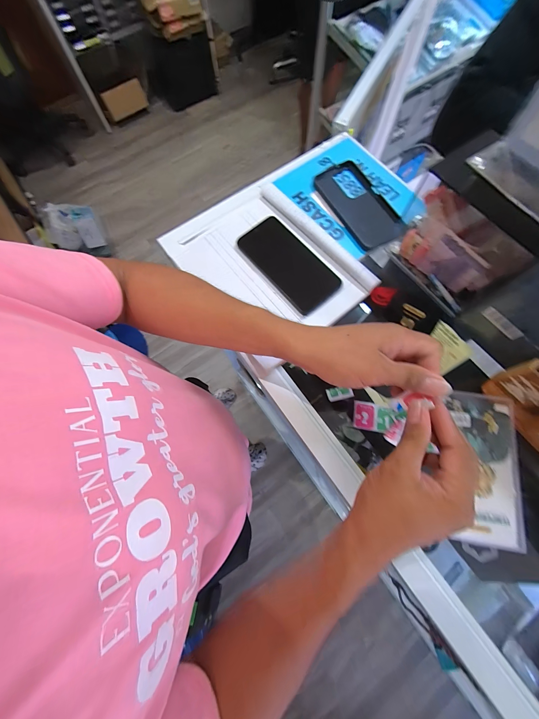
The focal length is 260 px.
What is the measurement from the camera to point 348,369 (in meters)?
0.239

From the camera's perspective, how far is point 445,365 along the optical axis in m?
0.363

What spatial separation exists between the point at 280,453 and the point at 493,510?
1.094 m

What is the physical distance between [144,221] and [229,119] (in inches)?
41.78

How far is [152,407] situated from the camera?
9.45 inches

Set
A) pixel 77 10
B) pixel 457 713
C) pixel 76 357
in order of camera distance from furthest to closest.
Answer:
pixel 77 10 → pixel 457 713 → pixel 76 357

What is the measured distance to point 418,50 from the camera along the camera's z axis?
767 millimetres

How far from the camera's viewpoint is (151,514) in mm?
190

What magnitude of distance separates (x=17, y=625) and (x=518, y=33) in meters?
0.756

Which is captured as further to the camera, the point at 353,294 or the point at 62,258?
the point at 353,294

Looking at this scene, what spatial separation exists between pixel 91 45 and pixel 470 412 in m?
2.524

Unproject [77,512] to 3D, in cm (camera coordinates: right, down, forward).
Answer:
(-11.1, 8.8, 15.2)

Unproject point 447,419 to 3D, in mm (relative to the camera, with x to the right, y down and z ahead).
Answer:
(156, 52, 230)

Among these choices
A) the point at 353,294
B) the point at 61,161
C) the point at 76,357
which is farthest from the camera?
the point at 61,161

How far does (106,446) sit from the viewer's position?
0.605 ft

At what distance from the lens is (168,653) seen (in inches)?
7.05

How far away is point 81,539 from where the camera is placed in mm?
148

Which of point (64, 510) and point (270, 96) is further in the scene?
point (270, 96)

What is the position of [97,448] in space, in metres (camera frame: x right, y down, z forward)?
(-0.116, 0.060, 0.178)

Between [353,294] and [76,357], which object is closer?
[76,357]

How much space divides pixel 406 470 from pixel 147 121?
264.9 cm

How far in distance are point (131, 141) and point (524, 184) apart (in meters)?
2.440

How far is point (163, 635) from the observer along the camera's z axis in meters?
0.175
